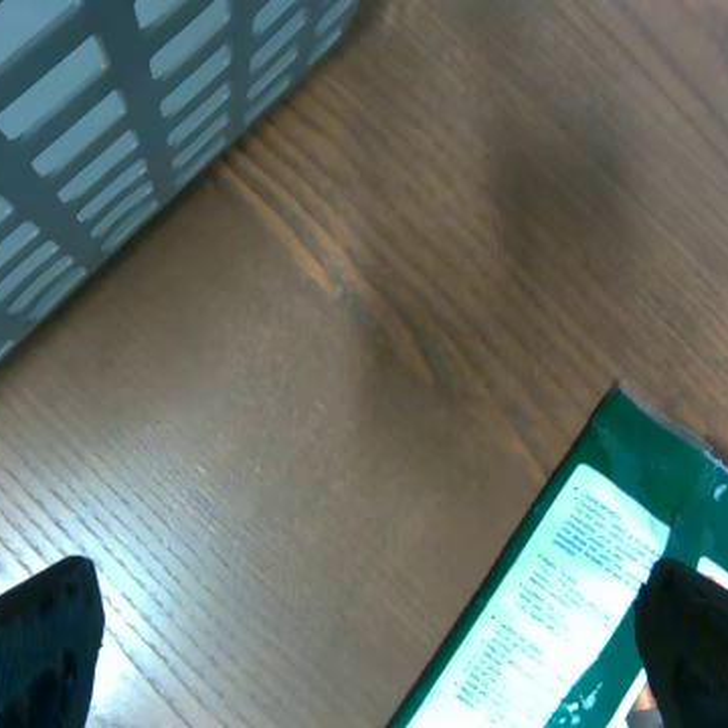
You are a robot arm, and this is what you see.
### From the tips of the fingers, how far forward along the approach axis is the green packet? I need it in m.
around 0.174 meters

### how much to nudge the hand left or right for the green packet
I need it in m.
0.129 meters right

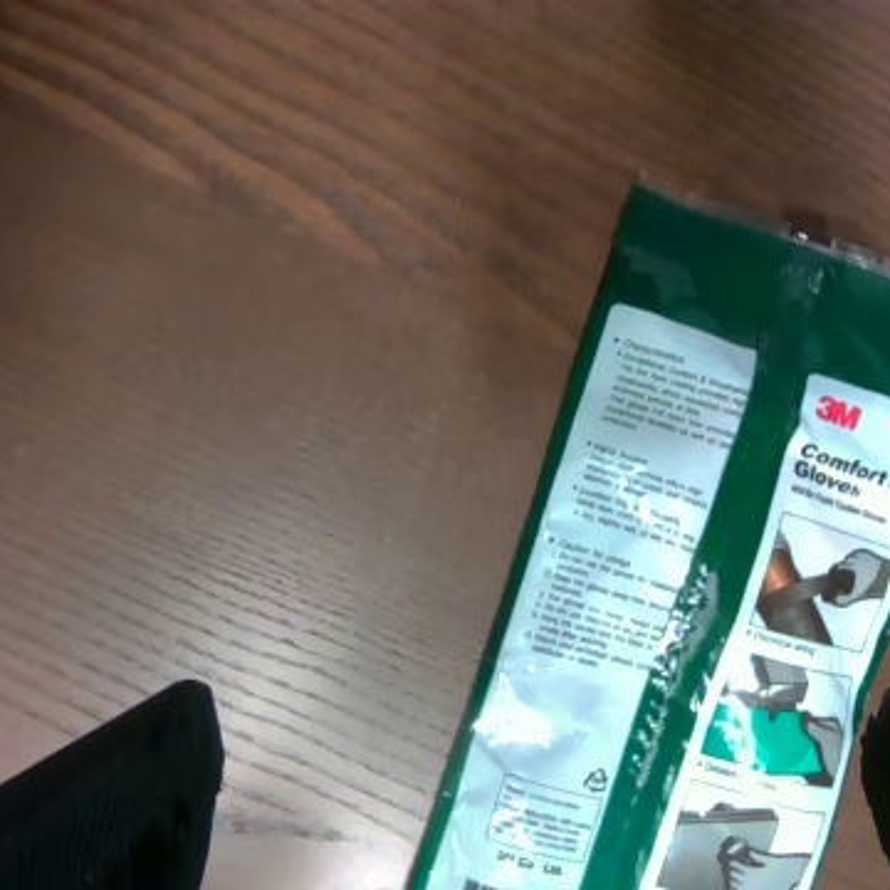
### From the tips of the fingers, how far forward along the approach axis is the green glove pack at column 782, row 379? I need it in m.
around 0.175 meters

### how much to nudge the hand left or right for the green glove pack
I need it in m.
0.081 meters right

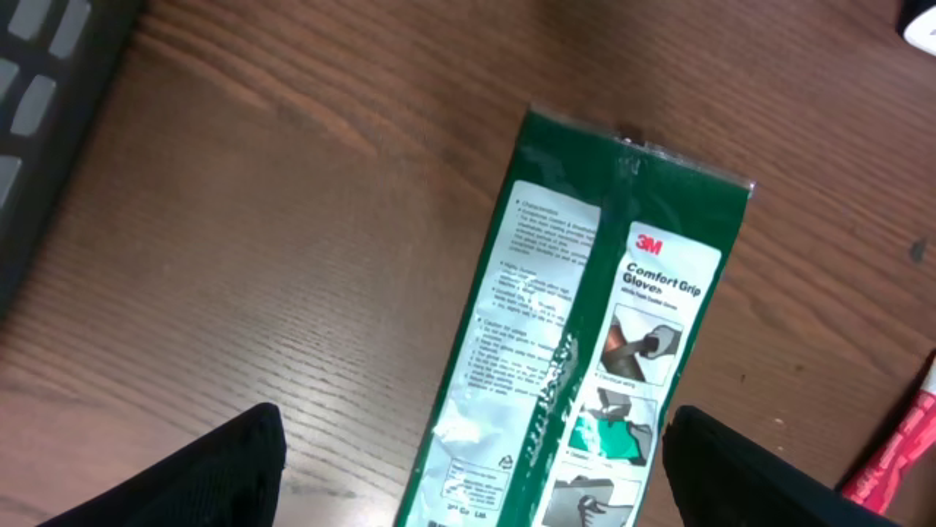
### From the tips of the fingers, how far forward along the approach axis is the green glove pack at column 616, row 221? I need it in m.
around 0.177 meters

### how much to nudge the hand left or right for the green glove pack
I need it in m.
0.081 meters right

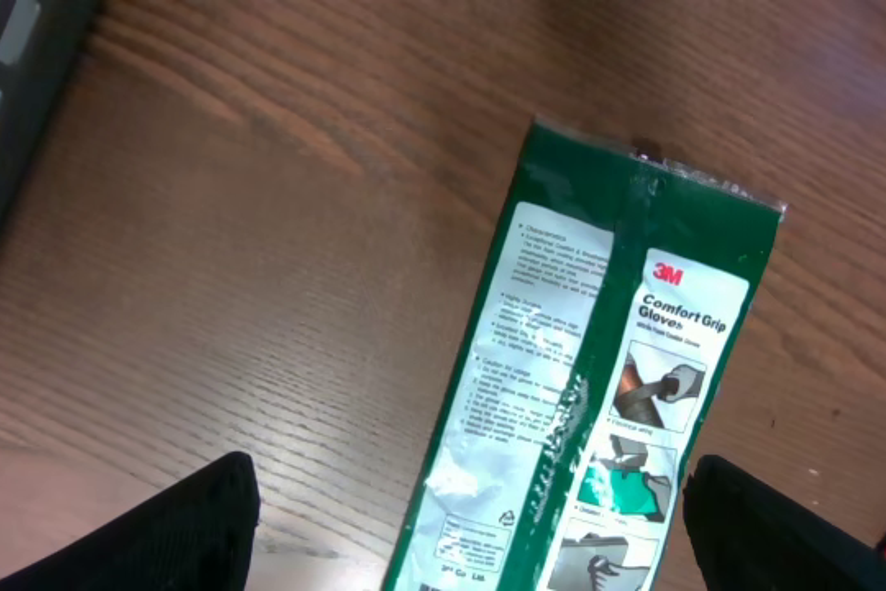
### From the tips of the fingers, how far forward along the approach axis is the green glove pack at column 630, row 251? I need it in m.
around 0.175 meters

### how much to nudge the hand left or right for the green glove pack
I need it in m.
0.081 meters right

